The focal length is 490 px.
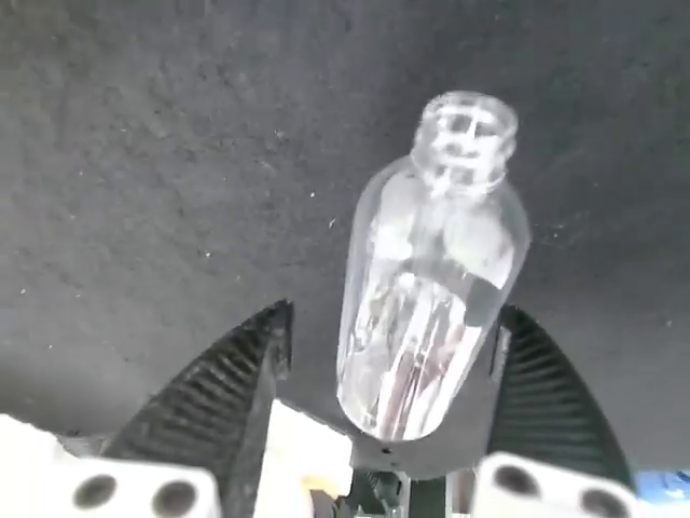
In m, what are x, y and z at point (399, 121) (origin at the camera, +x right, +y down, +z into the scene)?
(0.015, -0.033, 0.122)

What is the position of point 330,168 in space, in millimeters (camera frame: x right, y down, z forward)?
(-2, -24, 136)

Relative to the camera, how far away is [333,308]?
0.183m

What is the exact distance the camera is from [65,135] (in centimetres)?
14.6

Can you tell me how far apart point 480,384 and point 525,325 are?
9.6 cm

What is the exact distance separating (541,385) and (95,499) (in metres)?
0.081

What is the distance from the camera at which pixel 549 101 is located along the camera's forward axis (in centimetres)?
11.1

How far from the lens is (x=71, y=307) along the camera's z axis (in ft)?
0.719

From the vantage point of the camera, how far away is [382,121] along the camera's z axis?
12.3 centimetres

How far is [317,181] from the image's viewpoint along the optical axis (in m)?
0.141

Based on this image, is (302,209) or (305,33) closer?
(305,33)

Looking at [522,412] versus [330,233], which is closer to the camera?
[522,412]

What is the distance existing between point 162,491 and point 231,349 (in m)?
0.038

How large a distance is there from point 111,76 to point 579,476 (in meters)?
0.137

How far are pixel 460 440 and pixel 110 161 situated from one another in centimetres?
20.4

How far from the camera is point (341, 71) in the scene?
115mm

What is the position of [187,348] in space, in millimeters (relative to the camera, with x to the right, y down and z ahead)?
(-70, 43, 227)

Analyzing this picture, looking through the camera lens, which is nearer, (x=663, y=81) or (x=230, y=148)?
(x=663, y=81)

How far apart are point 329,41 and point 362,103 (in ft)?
0.054

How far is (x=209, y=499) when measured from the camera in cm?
7.2

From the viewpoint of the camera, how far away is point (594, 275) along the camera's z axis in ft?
0.481
